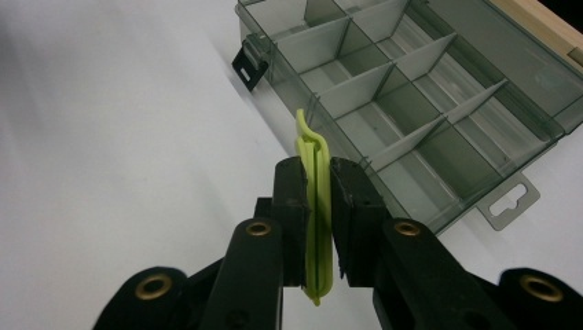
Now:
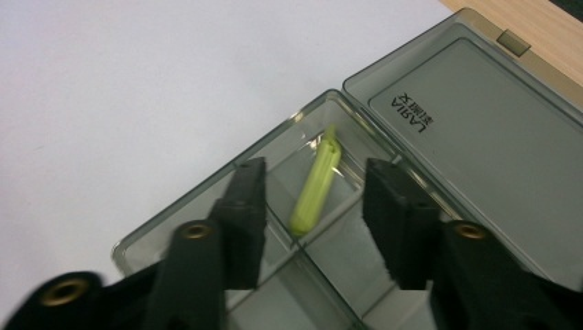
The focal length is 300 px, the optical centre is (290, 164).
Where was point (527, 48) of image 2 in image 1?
out of view
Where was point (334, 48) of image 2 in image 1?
out of view
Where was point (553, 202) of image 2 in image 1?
[498, 63]
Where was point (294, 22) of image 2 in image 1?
out of view
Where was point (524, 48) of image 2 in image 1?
out of view
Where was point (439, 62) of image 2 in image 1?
out of view
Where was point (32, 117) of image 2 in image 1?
out of view
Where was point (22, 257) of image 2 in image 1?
[151, 30]
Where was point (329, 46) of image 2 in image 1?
out of view
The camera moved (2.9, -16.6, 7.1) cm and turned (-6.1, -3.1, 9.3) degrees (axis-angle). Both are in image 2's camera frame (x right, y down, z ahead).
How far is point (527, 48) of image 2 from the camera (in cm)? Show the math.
Same point in image 1: out of view, so can't triangulate
Depth by eye ≈ 19.9 cm
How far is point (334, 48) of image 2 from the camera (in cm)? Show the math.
Same point in image 1: out of view, so can't triangulate
Depth by eye ≈ 21.3 cm
